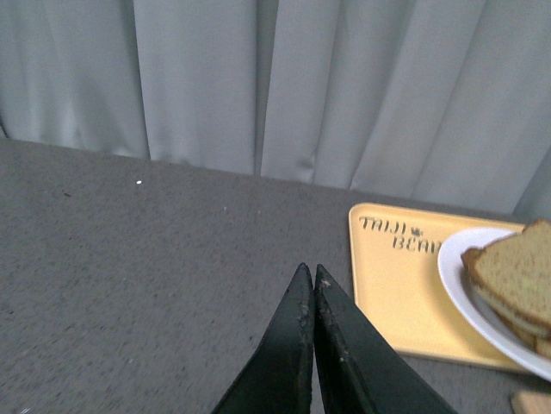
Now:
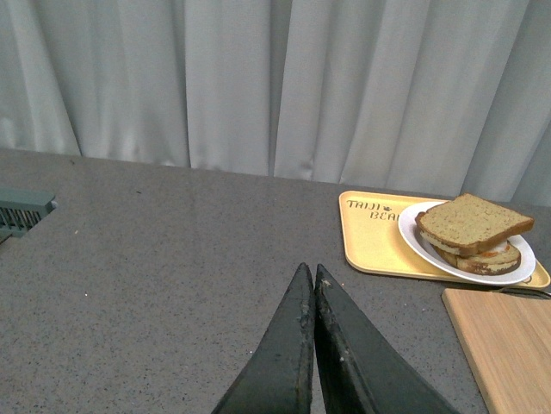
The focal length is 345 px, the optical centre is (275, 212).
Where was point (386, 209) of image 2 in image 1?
[414, 232]
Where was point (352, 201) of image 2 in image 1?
[367, 218]
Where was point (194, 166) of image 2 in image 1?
[154, 158]
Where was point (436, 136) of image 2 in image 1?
[493, 131]
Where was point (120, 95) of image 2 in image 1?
[48, 55]
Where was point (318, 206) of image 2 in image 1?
[319, 225]
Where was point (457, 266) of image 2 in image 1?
[536, 349]
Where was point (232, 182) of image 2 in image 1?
[202, 183]
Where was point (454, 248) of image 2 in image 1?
[539, 328]
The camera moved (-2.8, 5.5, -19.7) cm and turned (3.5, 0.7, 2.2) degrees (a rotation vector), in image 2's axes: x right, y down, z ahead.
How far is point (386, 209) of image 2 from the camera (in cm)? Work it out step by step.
Match in image 1: (414, 232)
Lens distortion: small
With the camera's turn undone = (414, 232) rotated by (-3.5, -0.7, -2.2) degrees = (411, 248)
Parallax in y = 248 - 209 = 39 px
Pixels from centre = 248 - 212 = 36 px
Depth = (focal length · move down - pixels from centre · move ahead) / parallax = (345 · 5.5 - 36 · (-19.7)) / 39 = (1897.5 - (-709.2)) / 39 = 2606.7 / 39 = 66.8 cm
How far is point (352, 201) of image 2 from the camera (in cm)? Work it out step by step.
Match in image 1: (367, 218)
Lens distortion: small
With the camera's turn undone = (367, 218) rotated by (-3.5, -0.7, -2.2) degrees = (363, 236)
Parallax in y = 236 - 201 = 35 px
Pixels from centre = 236 - 212 = 24 px
Depth = (focal length · move down - pixels from centre · move ahead) / parallax = (345 · 5.5 - 24 · (-19.7)) / 35 = (1897.5 - (-472.8)) / 35 = 2370.3 / 35 = 67.7 cm
